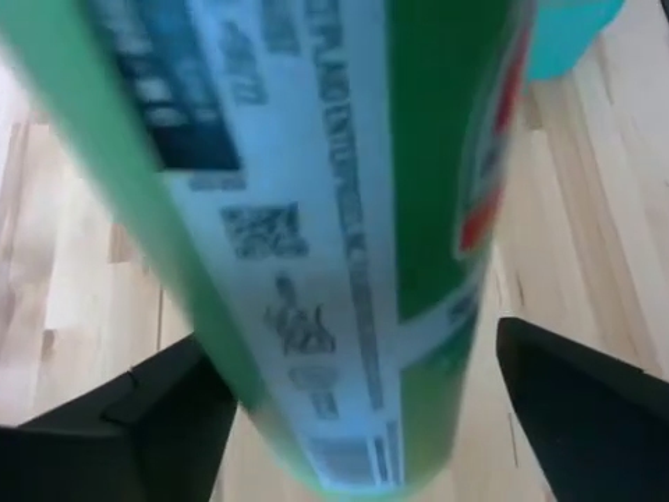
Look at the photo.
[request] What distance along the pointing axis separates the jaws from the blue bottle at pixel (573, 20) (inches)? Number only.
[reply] 7.8
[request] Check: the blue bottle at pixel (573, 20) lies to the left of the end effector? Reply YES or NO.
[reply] NO
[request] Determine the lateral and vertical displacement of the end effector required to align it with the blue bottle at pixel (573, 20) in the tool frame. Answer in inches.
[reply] right 5.2, up 3.8
